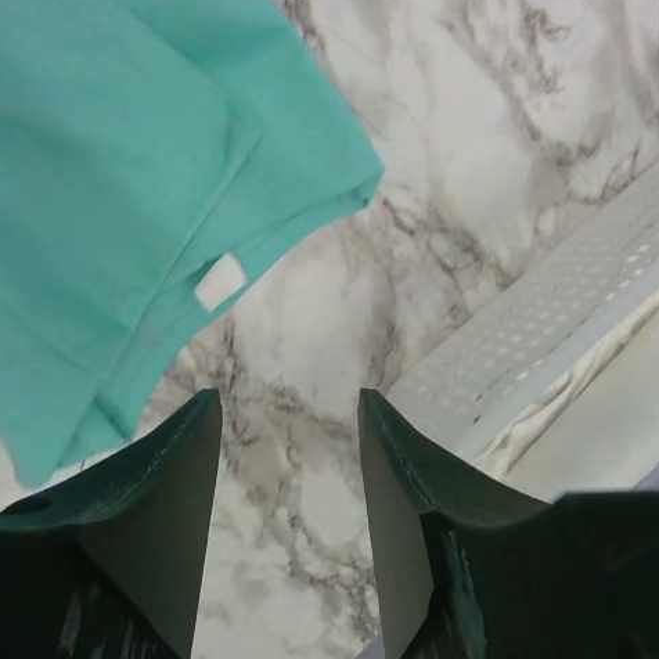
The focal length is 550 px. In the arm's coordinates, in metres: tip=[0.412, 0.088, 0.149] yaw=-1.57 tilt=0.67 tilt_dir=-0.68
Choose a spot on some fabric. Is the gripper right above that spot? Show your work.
Fabric: pixel (72, 152)
Where the gripper would land: (173, 281)
Gap right in the image ~ -0.037 m
Gap up in the image ~ 0.060 m
Image right, in the arm's axes = (cos(yaw), sin(yaw)) = (cos(-1.57), sin(-1.57)) = (0.001, -1.000)
Image up, in the arm's axes = (-sin(yaw), cos(yaw)) = (1.000, 0.001)
Move = gap right * image right + gap up * image up = -0.037 * (0.001, -1.000) + 0.060 * (1.000, 0.001) = (0.060, 0.037) m
New position = tip + move = (0.412, 0.088) + (0.060, 0.037) = (0.472, 0.125) m
Distance to move = sqrt(0.060**2 + 0.037**2) = 0.070 m
Lined up (within 0.02 m)? 0.070 >= 0.02, so no
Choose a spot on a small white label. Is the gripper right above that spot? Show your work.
Small white label: pixel (226, 277)
Where the gripper would land: (173, 281)
Gap right in the image ~ 0.026 m
Gap up in the image ~ -0.002 m
Image right, in the arm's axes = (cos(yaw), sin(yaw)) = (cos(-1.57), sin(-1.57)) = (0.001, -1.000)
Image up, in the arm's axes = (-sin(yaw), cos(yaw)) = (1.000, 0.001)
Move = gap right * image right + gap up * image up = 0.026 * (0.001, -1.000) + (-0.002) * (1.000, 0.001) = (-0.002, -0.026) m
New position = tip + move = (0.412, 0.088) + (-0.002, -0.026) = (0.410, 0.062) m
Distance to move = sqrt((-0.002)**2 + (-0.026)**2) = 0.026 m
Lined up (within 0.02 m)? 0.026 >= 0.02, so no
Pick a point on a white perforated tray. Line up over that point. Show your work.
White perforated tray: pixel (463, 395)
Where the gripper would land: (173, 281)
Gap right in the image ~ 0.122 m
Gap up in the image ~ -0.058 m
Image right, in the arm's axes = (cos(yaw), sin(yaw)) = (cos(-1.57), sin(-1.57)) = (0.001, -1.000)
Image up, in the arm's axes = (-sin(yaw), cos(yaw)) = (1.000, 0.001)
Move = gap right * image right + gap up * image up = 0.122 * (0.001, -1.000) + (-0.058) * (1.000, 0.001) = (-0.058, -0.122) m
New position = tip + move = (0.412, 0.088) + (-0.058, -0.122) = (0.354, -0.034) m
Distance to move = sqrt((-0.058)**2 + (-0.122)**2) = 0.135 m
Lined up before the move (within 0.02 m)? 0.135 >= 0.02, so no
